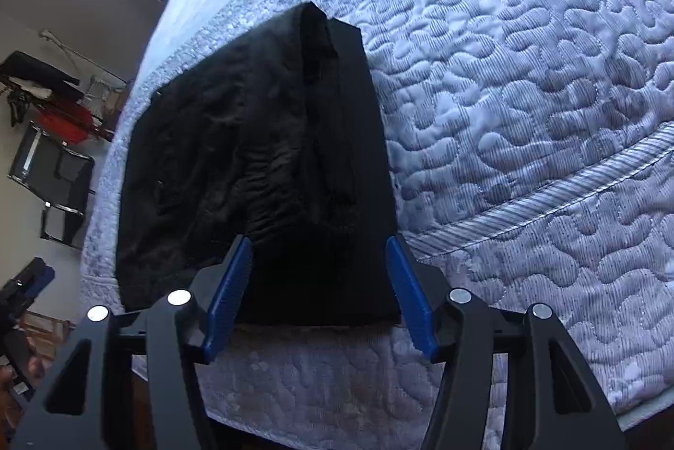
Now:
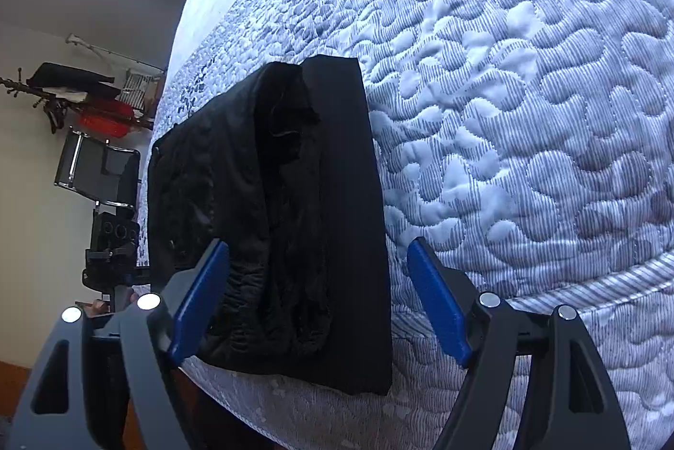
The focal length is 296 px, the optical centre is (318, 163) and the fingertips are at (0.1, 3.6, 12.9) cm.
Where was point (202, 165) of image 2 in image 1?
[235, 74]
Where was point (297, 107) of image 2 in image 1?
[320, 44]
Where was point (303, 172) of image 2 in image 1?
[326, 88]
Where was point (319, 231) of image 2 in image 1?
[344, 136]
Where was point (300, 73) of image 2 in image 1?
[324, 20]
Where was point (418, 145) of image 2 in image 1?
[411, 89]
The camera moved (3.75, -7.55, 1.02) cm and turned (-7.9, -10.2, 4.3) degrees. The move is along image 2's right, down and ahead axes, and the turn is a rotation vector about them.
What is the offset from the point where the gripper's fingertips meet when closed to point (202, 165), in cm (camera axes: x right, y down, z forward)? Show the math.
In image 1: (235, 74)
Lens distortion: small
With the camera's turn undone = (235, 74) rotated by (7.9, 10.2, -4.3) degrees = (279, 36)
Shift in y = 36 - 165 = -129 px
Pixels from centre = 36 - 163 = -127 px
Depth = (focal length × move down - pixels from centre × move ahead) / shift = (296 × (-7.55) - (-127) × 1.02) / (-129) = (-2234.8 - (-129.54)) / (-129) = -2105.26 / (-129) = 16.3 cm
Right of the camera ≈ -6.7 cm
Down from the camera ≈ 0.1 cm
Offset = (right, down, depth) - fingertips = (-6.7, 0.1, 16.3) - (0.1, 3.6, 12.9) = (-6.8, -3.5, 3.4) cm
Between the fingers? no
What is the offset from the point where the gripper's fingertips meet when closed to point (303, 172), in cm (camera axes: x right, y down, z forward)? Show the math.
In image 1: (326, 88)
Lens distortion: small
With the camera's turn undone = (326, 88) rotated by (7.9, 10.2, -4.3) degrees = (374, 38)
Shift in y = 38 - 172 = -134 px
Pixels from centre = 38 - 163 = -125 px
Depth = (focal length × move down - pixels from centre × move ahead) / shift = (296 × (-7.55) - (-125) × 1.02) / (-134) = (-2234.8 - (-127.5)) / (-134) = -2107.3 / (-134) = 15.7 cm
Right of the camera = (x - centre x) × depth / focal length = (303 - 318) × 15.7 / 296 = -0.8 cm
Down from the camera = (y - centre y) × depth / focal length = (172 - 163) × 15.7 / 296 = 0.5 cm
Offset = (right, down, depth) - fingertips = (-0.8, 0.5, 15.7) - (0.1, 3.6, 12.9) = (-0.9, -3.1, 2.8) cm
Between the fingers? no
